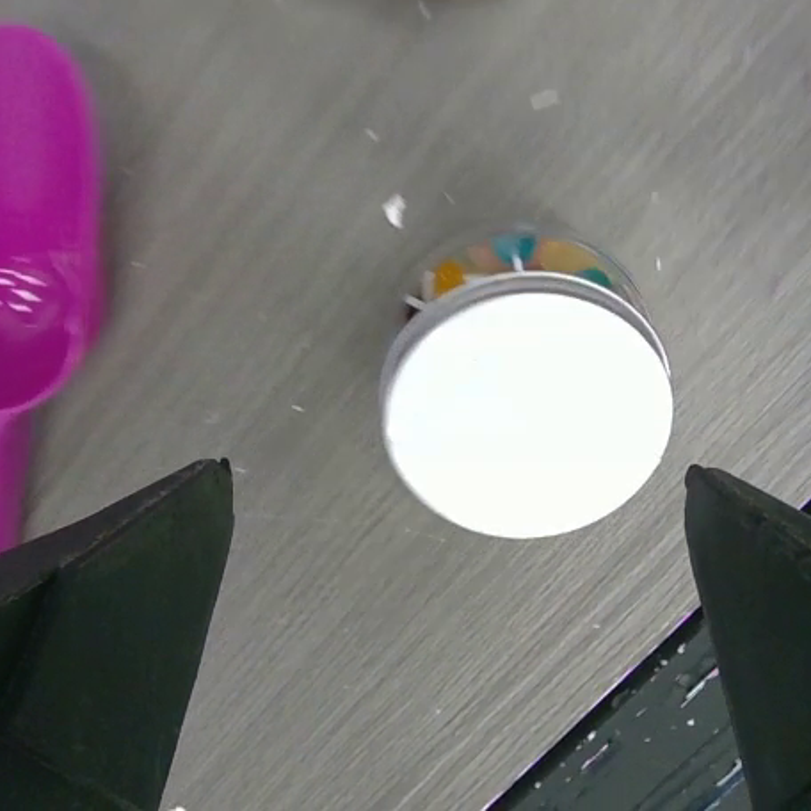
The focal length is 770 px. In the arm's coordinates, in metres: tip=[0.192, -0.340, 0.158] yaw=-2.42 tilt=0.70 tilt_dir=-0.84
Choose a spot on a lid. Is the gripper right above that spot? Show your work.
Lid: at (529, 392)
Where the gripper would land: (463, 412)
Error right in the picture ≈ 0.018 m
Error up in the picture ≈ 0.005 m
Picture right, in the arm's axes = (cos(yaw), sin(yaw)) = (cos(-2.42), sin(-2.42)) = (-0.751, -0.661)
Picture up, in the arm's axes = (-sin(yaw), cos(yaw)) = (0.661, -0.751)
Move = error right × picture right + error up × picture up = 0.018 × (-0.751, -0.661) + 0.005 × (0.661, -0.751) = (-0.010, -0.016) m
Goal = tip + move = (0.192, -0.340) + (-0.010, -0.016) = (0.182, -0.356) m
Distance to move = √((-0.010)² + (-0.016)²) = 0.019 m
Lined up (within 0.02 m)? 0.019 < 0.02, so yes
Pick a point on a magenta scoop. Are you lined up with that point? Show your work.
Magenta scoop: at (6, 198)
Where the gripper would land: (463, 412)
Error right in the picture ≈ -0.153 m
Error up in the picture ≈ 0.062 m
Picture right, in the arm's axes = (cos(yaw), sin(yaw)) = (cos(-2.42), sin(-2.42)) = (-0.751, -0.661)
Picture up, in the arm's axes = (-sin(yaw), cos(yaw)) = (0.661, -0.751)
Move = error right × picture right + error up × picture up = -0.153 × (-0.751, -0.661) + 0.062 × (0.661, -0.751) = (0.156, 0.055) m
Goal = tip + move = (0.192, -0.340) + (0.156, 0.055) = (0.348, -0.285) m
Distance to move = √(0.156² + 0.055²) = 0.165 m
Lined up (within 0.02 m)? 0.165 ≥ 0.02, so no
